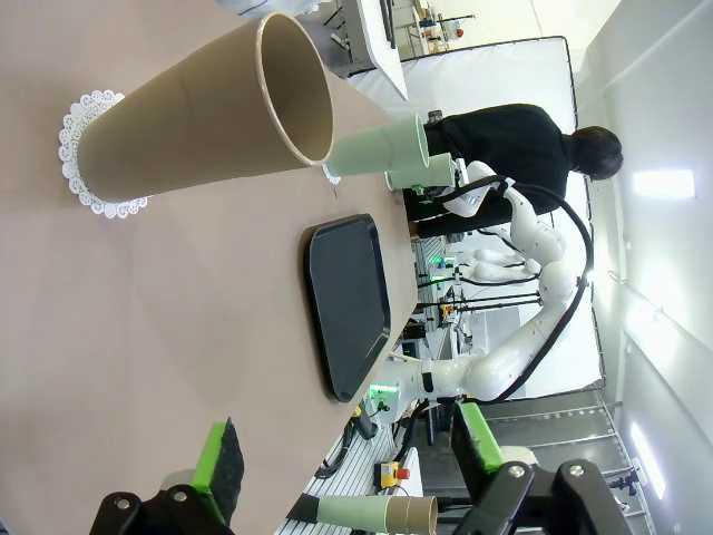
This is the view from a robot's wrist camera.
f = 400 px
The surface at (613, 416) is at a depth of 343 centimetres.
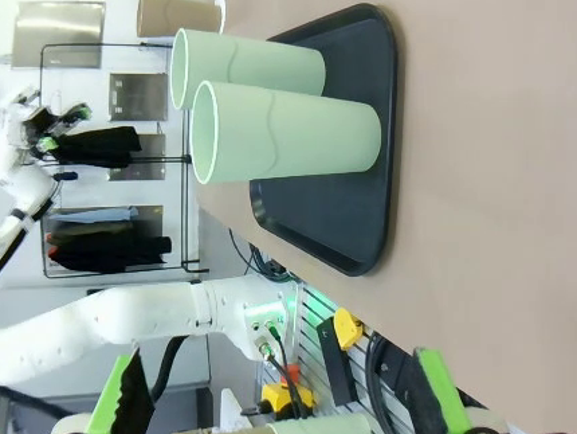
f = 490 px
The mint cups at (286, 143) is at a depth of 39 centimetres.
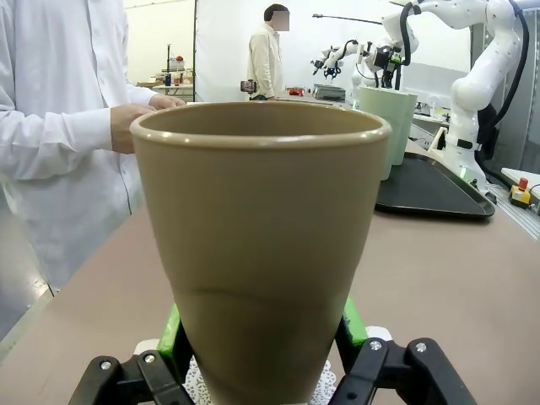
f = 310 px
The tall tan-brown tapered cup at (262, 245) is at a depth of 7 centimetres.
